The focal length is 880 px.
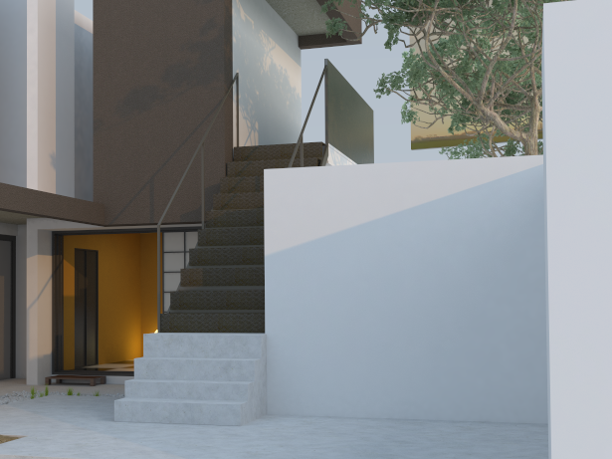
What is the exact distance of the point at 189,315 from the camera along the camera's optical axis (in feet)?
27.5

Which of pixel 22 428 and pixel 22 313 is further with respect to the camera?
pixel 22 313

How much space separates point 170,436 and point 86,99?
9079mm

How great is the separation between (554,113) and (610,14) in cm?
43

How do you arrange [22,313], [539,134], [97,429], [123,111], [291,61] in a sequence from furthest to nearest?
[539,134] > [291,61] > [22,313] > [123,111] > [97,429]

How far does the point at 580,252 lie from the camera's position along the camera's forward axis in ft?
11.5

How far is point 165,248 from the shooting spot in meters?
11.4

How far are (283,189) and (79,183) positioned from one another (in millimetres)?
7066

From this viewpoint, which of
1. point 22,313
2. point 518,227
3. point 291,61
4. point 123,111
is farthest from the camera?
point 291,61

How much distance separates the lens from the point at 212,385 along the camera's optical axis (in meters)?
7.51

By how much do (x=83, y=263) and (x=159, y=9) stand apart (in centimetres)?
391

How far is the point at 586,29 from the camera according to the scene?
11.7 ft

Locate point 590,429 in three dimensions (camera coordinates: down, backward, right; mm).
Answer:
(784, -3461, 1113)

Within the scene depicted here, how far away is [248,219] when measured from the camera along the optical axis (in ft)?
31.5

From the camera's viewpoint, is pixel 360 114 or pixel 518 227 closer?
pixel 518 227

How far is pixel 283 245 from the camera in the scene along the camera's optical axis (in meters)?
8.02

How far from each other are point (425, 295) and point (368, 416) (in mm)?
1181

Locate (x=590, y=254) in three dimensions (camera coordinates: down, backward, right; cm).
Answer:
(10, -351, 112)

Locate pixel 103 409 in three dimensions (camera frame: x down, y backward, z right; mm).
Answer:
(1728, -8291, -1939)

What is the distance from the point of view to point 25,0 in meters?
12.6

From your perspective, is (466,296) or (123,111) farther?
(123,111)

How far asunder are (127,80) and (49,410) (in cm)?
447

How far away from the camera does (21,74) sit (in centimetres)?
1257
